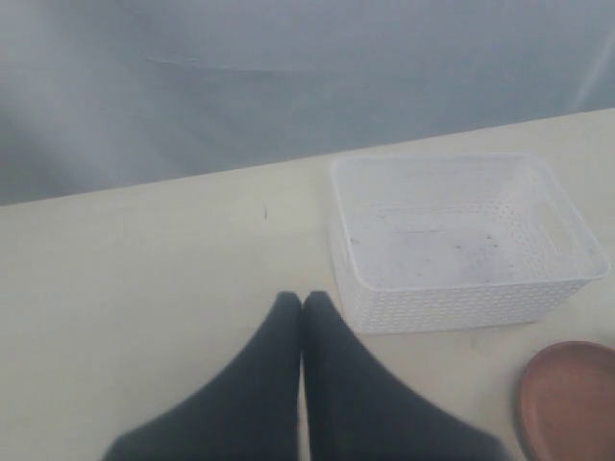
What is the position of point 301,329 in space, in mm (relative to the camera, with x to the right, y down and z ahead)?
(-1, 24, 95)

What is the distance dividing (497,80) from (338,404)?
0.790 m

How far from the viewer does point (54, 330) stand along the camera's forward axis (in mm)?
409

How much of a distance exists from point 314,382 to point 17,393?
381 mm

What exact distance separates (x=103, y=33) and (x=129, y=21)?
0.032 metres

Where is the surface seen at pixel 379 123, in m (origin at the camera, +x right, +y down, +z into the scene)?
(0.116, -0.137, 0.749)

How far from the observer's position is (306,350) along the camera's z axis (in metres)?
0.095

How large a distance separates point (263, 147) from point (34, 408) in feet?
1.486

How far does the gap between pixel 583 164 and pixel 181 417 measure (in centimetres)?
70.1

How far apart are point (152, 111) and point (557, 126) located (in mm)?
571

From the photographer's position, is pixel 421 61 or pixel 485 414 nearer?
pixel 485 414

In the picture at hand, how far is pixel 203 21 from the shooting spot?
556mm

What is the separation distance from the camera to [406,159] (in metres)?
0.460

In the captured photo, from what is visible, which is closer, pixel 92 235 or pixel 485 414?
pixel 485 414

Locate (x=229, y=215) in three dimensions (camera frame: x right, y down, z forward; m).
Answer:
(-0.083, 0.006, 0.512)

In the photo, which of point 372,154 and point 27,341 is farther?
point 372,154

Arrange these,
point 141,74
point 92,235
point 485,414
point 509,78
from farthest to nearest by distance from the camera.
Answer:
point 509,78, point 141,74, point 92,235, point 485,414

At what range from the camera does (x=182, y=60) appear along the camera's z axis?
0.584 metres

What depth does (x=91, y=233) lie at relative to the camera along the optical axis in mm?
481

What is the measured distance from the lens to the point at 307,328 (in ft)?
0.313

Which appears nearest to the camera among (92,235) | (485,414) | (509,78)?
(485,414)

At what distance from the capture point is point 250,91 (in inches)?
25.32

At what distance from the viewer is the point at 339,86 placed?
2.234ft
